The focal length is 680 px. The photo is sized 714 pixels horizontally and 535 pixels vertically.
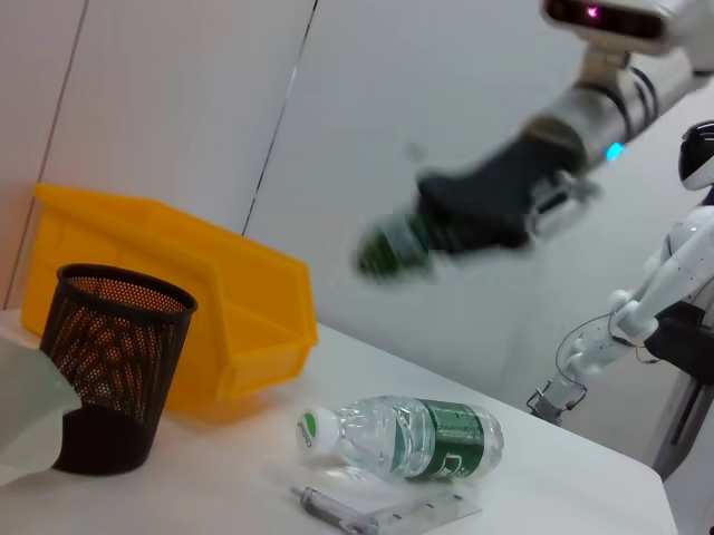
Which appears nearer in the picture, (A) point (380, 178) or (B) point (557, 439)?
(B) point (557, 439)

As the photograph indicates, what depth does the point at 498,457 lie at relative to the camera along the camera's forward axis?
552mm

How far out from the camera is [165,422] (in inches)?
19.14

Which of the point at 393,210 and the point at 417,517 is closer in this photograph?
the point at 417,517

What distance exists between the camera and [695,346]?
190.0 cm

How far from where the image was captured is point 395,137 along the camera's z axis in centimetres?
90.2

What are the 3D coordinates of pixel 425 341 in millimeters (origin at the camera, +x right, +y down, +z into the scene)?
(102, 96, 908)

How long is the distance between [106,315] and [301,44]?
645 mm

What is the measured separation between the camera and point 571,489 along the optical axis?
626 millimetres

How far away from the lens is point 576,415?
2.310 m

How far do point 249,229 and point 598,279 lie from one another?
168.0cm

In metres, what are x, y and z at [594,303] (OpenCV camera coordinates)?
(0.831, 0.114, 2.324)

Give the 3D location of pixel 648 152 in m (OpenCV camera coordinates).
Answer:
(0.979, -0.388, 2.244)

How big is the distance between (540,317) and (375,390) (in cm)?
177.2

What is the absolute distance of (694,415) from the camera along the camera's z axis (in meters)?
1.923

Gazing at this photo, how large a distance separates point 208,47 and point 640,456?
2.037 metres

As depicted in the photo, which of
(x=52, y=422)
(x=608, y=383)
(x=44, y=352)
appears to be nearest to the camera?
(x=52, y=422)

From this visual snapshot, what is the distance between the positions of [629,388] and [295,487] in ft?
6.742

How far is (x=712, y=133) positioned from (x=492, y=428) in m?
1.757

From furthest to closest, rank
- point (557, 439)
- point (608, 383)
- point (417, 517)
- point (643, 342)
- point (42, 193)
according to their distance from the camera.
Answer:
point (608, 383) → point (643, 342) → point (557, 439) → point (42, 193) → point (417, 517)

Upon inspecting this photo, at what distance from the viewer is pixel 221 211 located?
879mm

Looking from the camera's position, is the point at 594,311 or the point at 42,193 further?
the point at 594,311

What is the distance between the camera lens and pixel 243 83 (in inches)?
32.15
